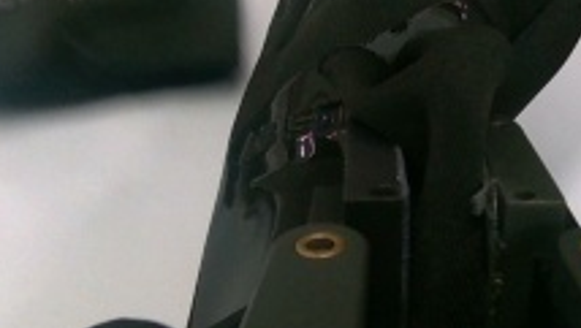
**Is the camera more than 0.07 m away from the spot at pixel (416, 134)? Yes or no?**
yes

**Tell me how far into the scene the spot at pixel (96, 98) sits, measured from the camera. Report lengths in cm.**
roughly 20.8 cm

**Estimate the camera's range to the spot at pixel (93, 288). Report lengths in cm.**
roughly 17.9 cm

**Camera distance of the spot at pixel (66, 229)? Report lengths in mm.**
roughly 188 mm

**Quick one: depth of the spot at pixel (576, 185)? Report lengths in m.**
roughly 0.189 m

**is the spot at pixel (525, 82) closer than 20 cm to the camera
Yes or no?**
yes

